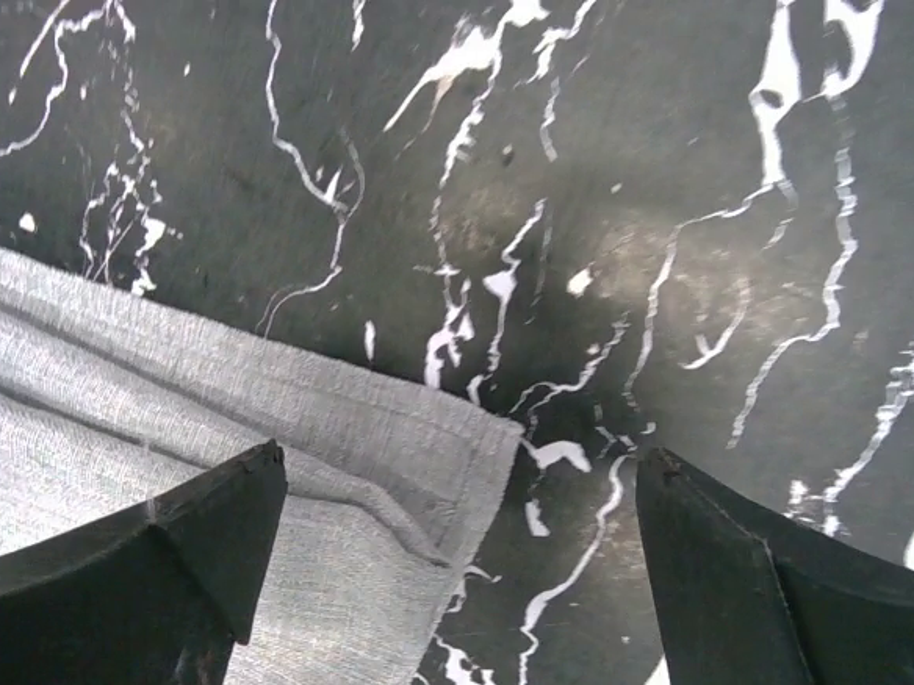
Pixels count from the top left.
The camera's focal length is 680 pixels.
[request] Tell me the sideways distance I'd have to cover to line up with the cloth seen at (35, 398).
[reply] left: 0.124 m
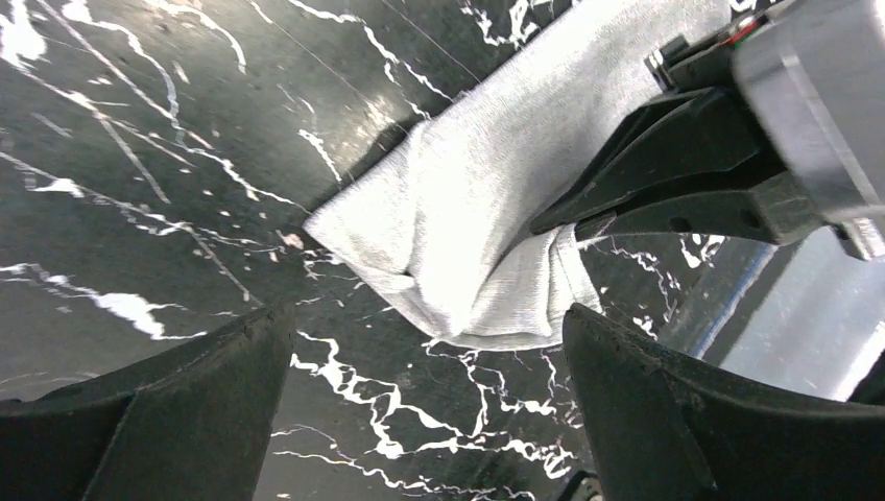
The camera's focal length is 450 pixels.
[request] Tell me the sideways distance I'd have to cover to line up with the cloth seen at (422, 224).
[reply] left: 0.003 m
